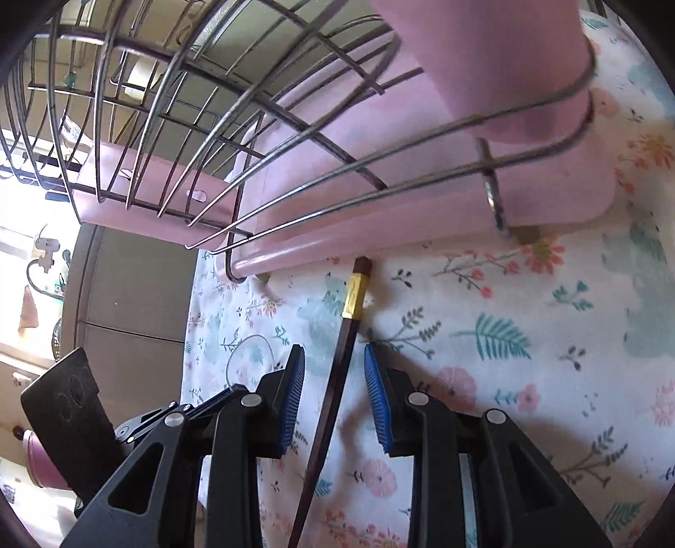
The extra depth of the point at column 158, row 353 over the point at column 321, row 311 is 495 millimetres.
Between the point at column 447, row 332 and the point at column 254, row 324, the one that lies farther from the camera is the point at column 254, row 324.
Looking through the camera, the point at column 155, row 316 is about 641 millimetres away.
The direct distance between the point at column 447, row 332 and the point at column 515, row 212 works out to 55 millimetres.
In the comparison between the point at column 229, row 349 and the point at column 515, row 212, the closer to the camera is the point at column 515, row 212.
